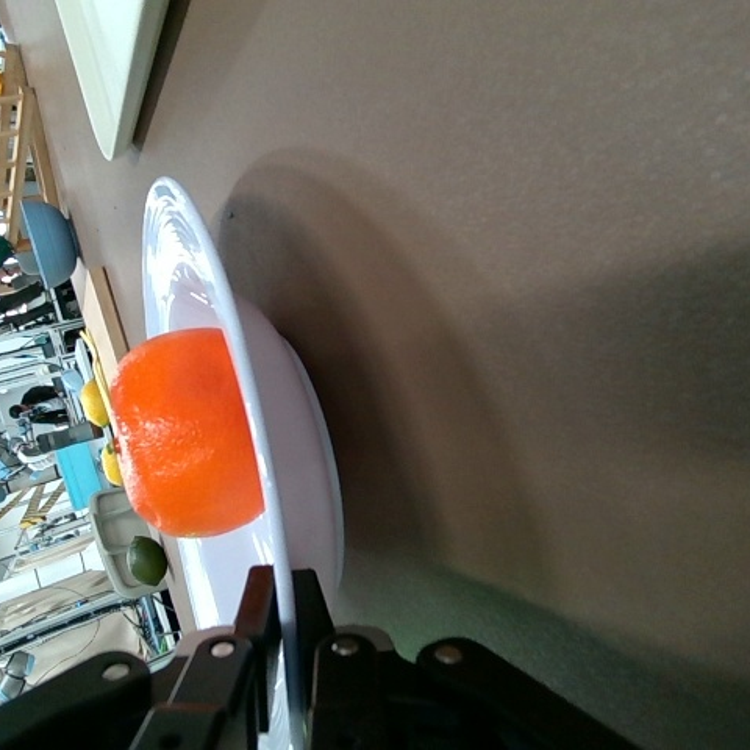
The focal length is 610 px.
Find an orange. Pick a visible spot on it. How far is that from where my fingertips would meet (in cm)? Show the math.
Where the fingertips would meet: pixel (290, 597), depth ~ 16.4 cm
Orange: pixel (186, 446), depth ~ 17.8 cm
Forward = object depth - fingertip depth = 17.8 - 16.4 = 1.4 cm
Right of the fingertips ~ -3.1 cm
Down from the fingertips ~ -4.0 cm
Distance = sqrt(forward**2 + right**2 + down**2) = sqrt(1.4**2 + (-3.1)**2 + (-4.0)**2) = 5.3 cm
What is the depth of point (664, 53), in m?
0.074
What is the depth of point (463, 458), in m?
0.138
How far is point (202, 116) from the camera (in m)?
0.234
